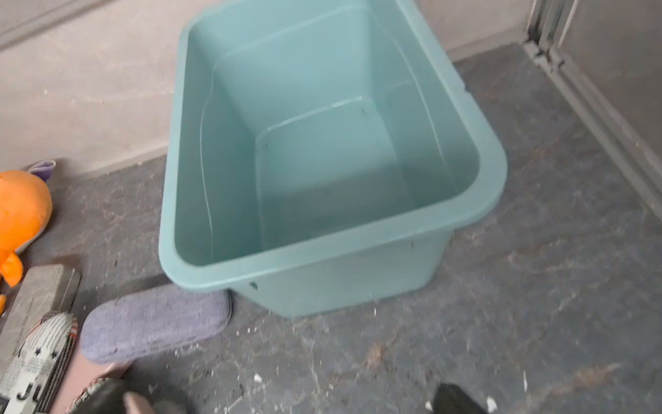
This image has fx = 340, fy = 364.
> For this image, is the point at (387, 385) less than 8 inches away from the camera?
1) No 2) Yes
1
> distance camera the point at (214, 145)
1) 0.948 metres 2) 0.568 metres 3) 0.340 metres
3
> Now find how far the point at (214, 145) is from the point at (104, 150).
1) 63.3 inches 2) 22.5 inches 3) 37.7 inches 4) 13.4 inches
4
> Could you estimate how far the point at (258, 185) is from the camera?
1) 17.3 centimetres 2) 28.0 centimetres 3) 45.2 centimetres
3
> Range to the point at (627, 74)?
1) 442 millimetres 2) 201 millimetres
1
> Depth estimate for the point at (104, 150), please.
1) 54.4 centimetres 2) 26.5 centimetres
1
